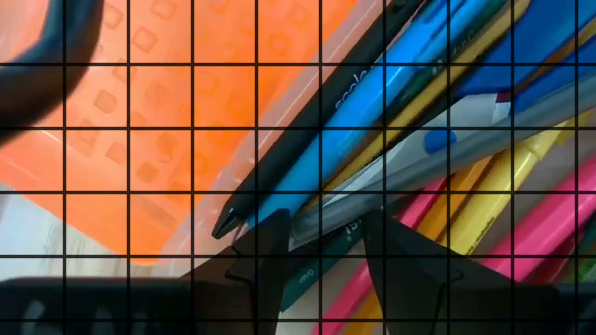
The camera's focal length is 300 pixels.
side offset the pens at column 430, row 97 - 3 cm right
